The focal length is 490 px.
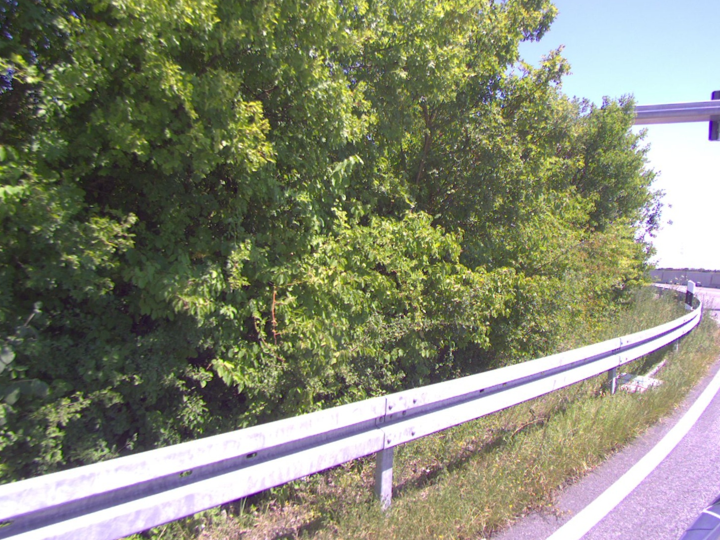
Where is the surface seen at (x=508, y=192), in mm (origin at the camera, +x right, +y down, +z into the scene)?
(1773, -901, 6045)

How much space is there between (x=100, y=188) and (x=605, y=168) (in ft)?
45.3

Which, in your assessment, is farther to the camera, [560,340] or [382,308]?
[560,340]

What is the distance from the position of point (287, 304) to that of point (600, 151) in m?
13.4

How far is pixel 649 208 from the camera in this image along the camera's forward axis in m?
16.7

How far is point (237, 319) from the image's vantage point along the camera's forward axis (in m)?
3.31

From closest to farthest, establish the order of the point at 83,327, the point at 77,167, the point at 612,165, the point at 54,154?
the point at 54,154 < the point at 77,167 < the point at 83,327 < the point at 612,165

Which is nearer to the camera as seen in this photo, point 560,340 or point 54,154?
point 54,154

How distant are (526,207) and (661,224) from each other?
12.5m

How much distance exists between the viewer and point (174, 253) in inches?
137

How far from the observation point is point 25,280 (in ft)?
8.28

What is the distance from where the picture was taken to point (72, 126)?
2.47 metres

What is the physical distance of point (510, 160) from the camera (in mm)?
7317

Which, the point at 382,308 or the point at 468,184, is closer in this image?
the point at 382,308

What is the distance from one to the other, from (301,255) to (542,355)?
6297 mm

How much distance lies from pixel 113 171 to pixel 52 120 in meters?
0.50

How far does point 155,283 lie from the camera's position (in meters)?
2.68

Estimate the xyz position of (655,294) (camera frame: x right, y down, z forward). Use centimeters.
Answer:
(1024, 84, 1785)

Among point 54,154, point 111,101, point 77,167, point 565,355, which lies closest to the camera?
point 111,101

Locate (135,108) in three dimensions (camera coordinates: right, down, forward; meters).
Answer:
(-1.14, -0.79, 2.40)

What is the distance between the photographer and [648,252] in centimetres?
1396

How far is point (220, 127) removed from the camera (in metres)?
2.54

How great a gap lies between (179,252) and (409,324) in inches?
82.2
